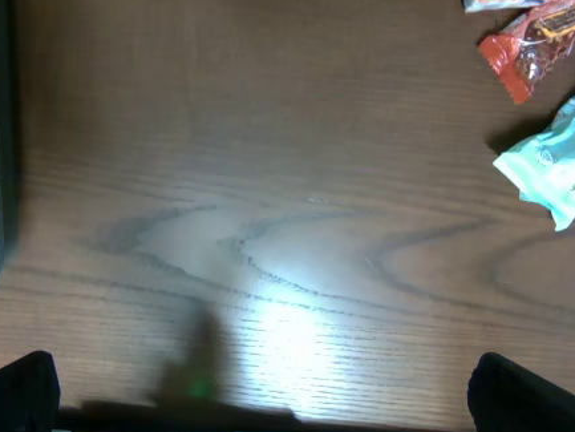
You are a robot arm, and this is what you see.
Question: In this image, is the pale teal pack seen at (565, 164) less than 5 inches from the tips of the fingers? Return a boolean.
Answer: False

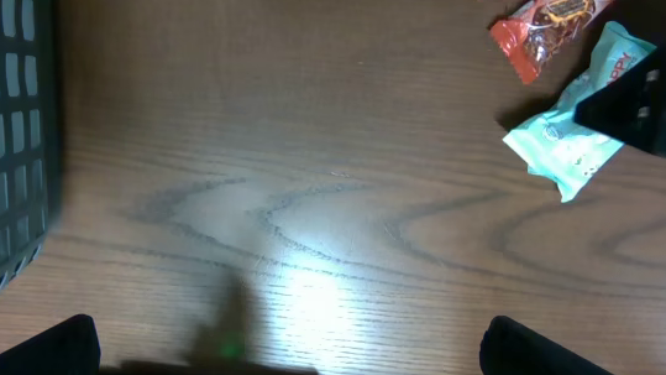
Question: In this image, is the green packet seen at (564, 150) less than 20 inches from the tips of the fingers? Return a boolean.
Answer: True

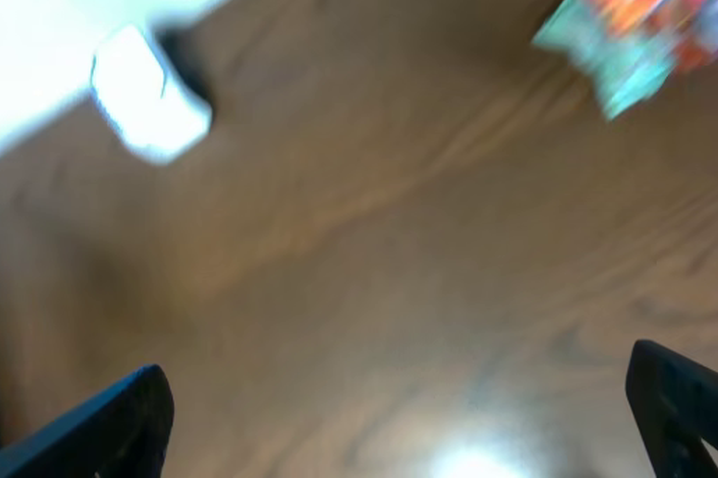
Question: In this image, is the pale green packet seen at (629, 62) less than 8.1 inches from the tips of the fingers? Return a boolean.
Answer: False

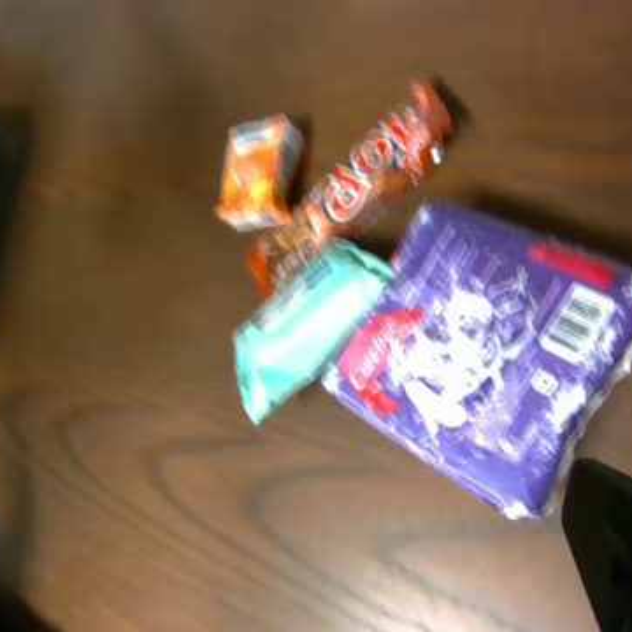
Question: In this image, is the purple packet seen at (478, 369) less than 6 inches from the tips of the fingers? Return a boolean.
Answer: False

